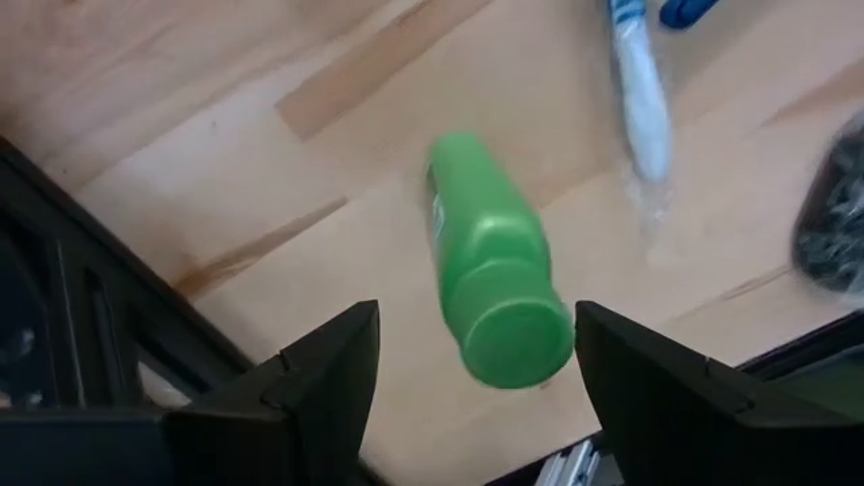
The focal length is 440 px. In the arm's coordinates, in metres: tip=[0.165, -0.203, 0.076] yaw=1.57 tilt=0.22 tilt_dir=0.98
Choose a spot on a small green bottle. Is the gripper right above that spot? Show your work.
Small green bottle: at (508, 319)
Spot straight below the gripper: (474, 323)
Offset right in the image ≈ 0.000 m
Offset up in the image ≈ 0.017 m
Image right, in the arm's axes = (cos(yaw), sin(yaw)) = (cos(1.57), sin(1.57)) = (0.001, 1.000)
Image up, in the arm's axes = (-sin(yaw), cos(yaw)) = (-1.000, 0.001)
Move = offset right × image right + offset up × image up = 0.000 × (0.001, 1.000) + 0.017 × (-1.000, 0.001) = (-0.017, 0.000) m
Goal = tip + move = (0.165, -0.203) + (-0.017, 0.000) = (0.148, -0.203) m
Distance to move = √((-0.017)² + 0.000²) = 0.017 m
Lined up (within 0.02 m)? 0.017 < 0.02, so yes
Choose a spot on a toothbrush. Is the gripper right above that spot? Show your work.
Toothbrush: at (645, 110)
Spot straight below the gripper: (474, 323)
Offset right in the image ≈ 0.080 m
Offset up in the image ≈ 0.039 m
Image right, in the arm's axes = (cos(yaw), sin(yaw)) = (cos(1.57), sin(1.57)) = (0.001, 1.000)
Image up, in the arm's axes = (-sin(yaw), cos(yaw)) = (-1.000, 0.001)
Move = offset right × image right + offset up × image up = 0.080 × (0.001, 1.000) + 0.039 × (-1.000, 0.001) = (-0.039, 0.080) m
Goal = tip + move = (0.165, -0.203) + (-0.039, 0.080) = (0.126, -0.123) m
Distance to move = √((-0.039)² + 0.080²) = 0.089 m
Lined up (within 0.02 m)? 0.089 ≥ 0.02, so no
